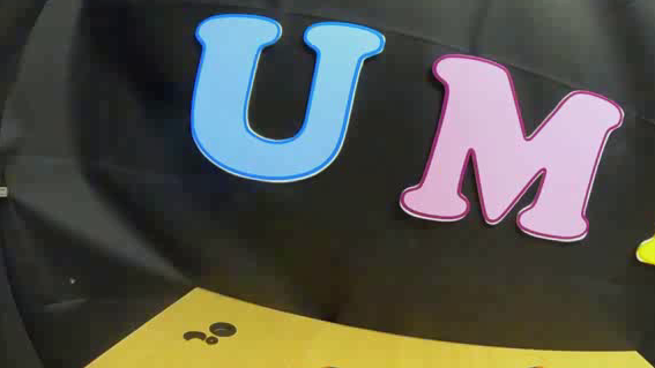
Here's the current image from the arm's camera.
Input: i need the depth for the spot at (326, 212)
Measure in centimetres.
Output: ~64.6 cm.
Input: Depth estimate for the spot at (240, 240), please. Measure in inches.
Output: ~27.2 in.
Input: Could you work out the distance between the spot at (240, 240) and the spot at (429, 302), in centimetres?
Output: ~38.5 cm.
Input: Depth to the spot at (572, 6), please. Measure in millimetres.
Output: ~475 mm.
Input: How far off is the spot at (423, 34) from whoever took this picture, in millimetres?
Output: ~543 mm.
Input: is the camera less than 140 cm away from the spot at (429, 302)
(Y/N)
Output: Y.
